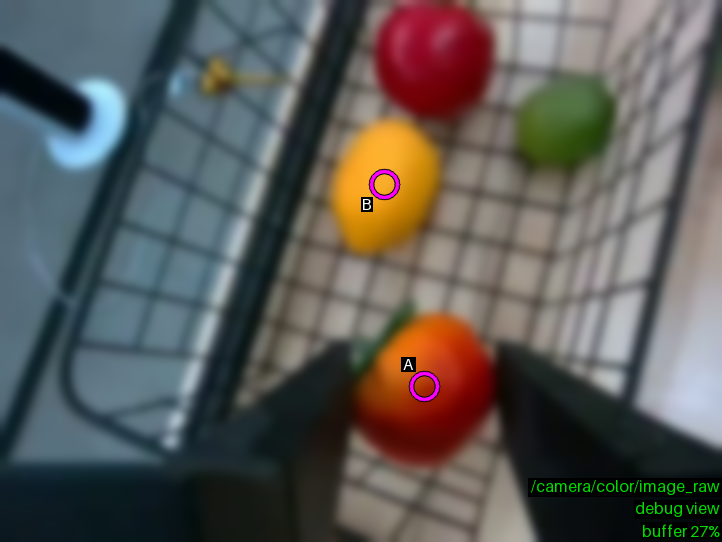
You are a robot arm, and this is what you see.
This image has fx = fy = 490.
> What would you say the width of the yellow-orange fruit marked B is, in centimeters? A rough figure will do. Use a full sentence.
The yellow-orange fruit marked B is roughly 6 centimetres across.
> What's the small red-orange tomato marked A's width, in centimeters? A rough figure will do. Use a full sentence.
To grasp the small red-orange tomato marked A, the gripper must open about 3 centimetres.
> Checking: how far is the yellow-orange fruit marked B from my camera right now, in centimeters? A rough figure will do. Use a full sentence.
The yellow-orange fruit marked B lies at roughly 26 centimetres from the camera.
